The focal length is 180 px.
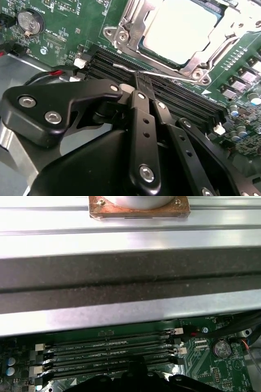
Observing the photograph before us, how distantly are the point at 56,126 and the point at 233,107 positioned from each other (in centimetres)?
16.3

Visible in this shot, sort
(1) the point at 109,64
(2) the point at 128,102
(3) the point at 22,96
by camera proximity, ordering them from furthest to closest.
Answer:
(1) the point at 109,64 > (2) the point at 128,102 > (3) the point at 22,96

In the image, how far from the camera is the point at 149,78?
0.16 meters

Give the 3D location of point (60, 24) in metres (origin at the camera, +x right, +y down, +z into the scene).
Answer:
(-0.060, -0.063, 0.154)

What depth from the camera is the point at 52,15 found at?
0.15 m

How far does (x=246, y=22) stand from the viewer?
0.413 ft

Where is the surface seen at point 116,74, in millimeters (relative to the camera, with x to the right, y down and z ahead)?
(-13, -22, 173)

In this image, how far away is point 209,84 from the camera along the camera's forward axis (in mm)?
166

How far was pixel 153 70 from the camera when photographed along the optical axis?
0.549 ft

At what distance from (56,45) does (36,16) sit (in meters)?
0.03

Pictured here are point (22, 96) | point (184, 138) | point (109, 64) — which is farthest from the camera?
point (109, 64)

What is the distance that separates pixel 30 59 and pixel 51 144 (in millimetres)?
145

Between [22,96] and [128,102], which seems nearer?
[22,96]

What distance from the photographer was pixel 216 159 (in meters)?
0.10

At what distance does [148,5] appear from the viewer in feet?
0.41

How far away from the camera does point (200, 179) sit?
0.238 ft

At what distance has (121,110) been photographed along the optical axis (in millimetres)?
115

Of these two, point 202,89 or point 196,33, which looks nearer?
point 196,33

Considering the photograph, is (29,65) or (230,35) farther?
(29,65)

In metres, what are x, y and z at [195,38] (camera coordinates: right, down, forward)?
(0.048, -0.043, 0.136)

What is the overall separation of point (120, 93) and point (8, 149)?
0.06 m

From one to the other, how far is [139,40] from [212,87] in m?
0.08

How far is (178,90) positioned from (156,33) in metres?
0.06
